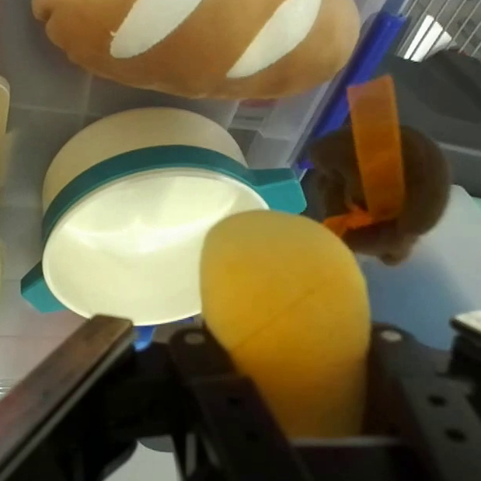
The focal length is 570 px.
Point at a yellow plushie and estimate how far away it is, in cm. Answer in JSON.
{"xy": [287, 318], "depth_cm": 12.6}
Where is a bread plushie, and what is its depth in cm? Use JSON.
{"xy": [217, 36], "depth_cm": 21.2}
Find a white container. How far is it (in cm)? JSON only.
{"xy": [149, 176], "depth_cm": 25.7}
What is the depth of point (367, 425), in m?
0.122
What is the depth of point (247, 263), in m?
0.136
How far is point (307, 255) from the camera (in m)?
0.136
